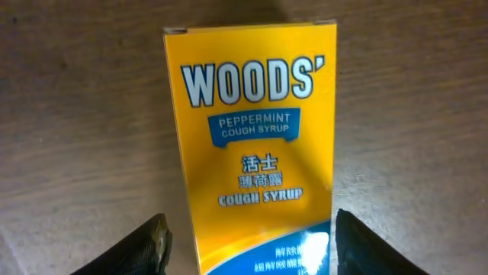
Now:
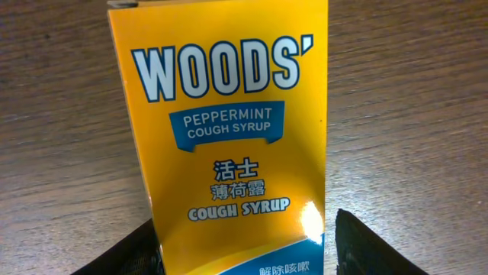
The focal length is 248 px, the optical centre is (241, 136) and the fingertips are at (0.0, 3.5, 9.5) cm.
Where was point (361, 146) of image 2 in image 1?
[380, 146]
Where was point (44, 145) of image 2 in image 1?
[107, 136]
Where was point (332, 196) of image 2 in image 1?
[353, 190]
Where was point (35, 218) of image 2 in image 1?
[91, 201]
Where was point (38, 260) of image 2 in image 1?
[90, 240]
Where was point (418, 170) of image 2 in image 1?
[429, 170]
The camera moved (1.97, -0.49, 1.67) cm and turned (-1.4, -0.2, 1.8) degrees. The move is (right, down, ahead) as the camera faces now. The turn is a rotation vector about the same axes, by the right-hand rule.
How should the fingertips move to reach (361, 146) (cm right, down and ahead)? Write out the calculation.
In image 1: (380, 146)
Lens distortion: small
Without the rotation = (380, 146) rotated by (1.4, 0.2, -1.8) degrees = (381, 136)
Parallax in x = 381 - 361 = 20 px
Pixels from centre = 381 - 241 = 140 px
Depth = (focal length * move right - pixels from centre * move ahead) / parallax = (248 * 1.97 - 140 * 1.67) / 20 = (488.56 - 233.8) / 20 = 254.76 / 20 = 12.7 cm
Right of the camera = (x - centre x) * depth / focal length = (361 - 241) * 12.7 / 248 = 6.1 cm
Down from the camera = (y - centre y) * depth / focal length = (146 - 136) * 12.7 / 248 = 0.5 cm
From the fingertips = (right, down, depth) - fingertips = (6.1, 0.5, 12.7) - (0.0, 3.5, 9.5) = (6.1, -3.0, 3.2) cm
Between the fingers? no
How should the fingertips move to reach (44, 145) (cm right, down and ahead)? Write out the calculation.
In image 1: (107, 136)
Lens distortion: small
Without the rotation = (107, 136) rotated by (1.4, 0.2, -1.8) degrees = (108, 134)
Parallax in x = 108 - 44 = 64 px
Pixels from centre = 108 - 241 = -133 px
Depth = (focal length * move right - pixels from centre * move ahead) / parallax = (248 * 1.97 - (-133) * 1.67) / 64 = (488.56 - (-222.11)) / 64 = 710.67 / 64 = 11.1 cm
Right of the camera = (x - centre x) * depth / focal length = (44 - 241) * 11.1 / 248 = -8.8 cm
Down from the camera = (y - centre y) * depth / focal length = (145 - 136) * 11.1 / 248 = 0.4 cm
From the fingertips = (right, down, depth) - fingertips = (-8.8, 0.4, 11.1) - (0.0, 3.5, 9.5) = (-8.8, -3.1, 1.6) cm
Between the fingers? no
